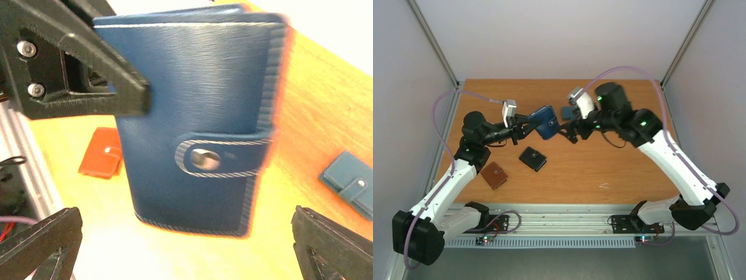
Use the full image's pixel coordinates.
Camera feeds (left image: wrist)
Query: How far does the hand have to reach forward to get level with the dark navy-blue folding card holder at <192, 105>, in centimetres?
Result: 1.3 cm.
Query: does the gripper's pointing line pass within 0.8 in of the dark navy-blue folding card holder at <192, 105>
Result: No.
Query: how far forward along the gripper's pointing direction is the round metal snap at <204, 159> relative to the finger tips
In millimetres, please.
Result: 8 mm.
